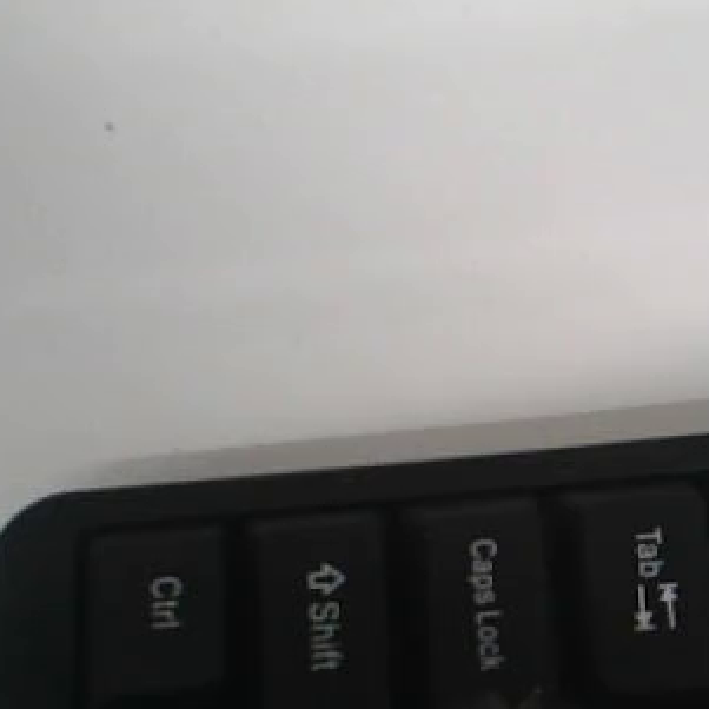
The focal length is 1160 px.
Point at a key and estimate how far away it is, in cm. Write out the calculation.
Location: (648, 597)
Edges: (633, 492), (659, 697)
Size in the image = √((659 - 633)² + (697 - 492)²) = 207 px
Actual size ≈ 2.4 cm
Depth = focal length · actual size / size in the image = 1160 · 2.4 / 207 = 13.4 cm
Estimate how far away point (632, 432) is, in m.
0.16
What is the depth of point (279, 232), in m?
0.17
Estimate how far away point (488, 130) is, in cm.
17.1
